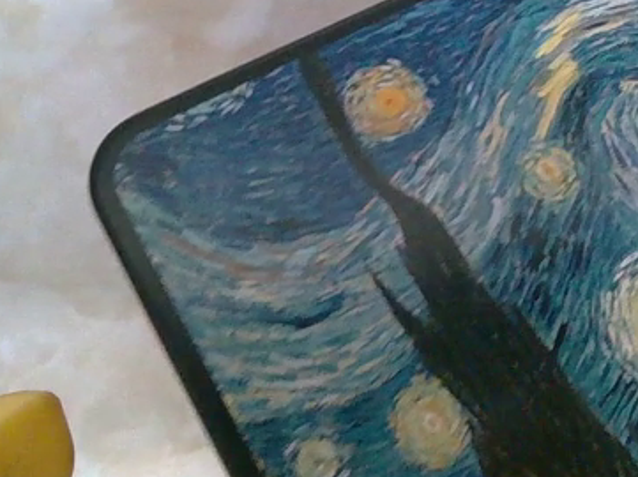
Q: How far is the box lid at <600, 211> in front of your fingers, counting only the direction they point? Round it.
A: 0.06 m
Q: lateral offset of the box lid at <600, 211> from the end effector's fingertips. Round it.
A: right: 0.04 m
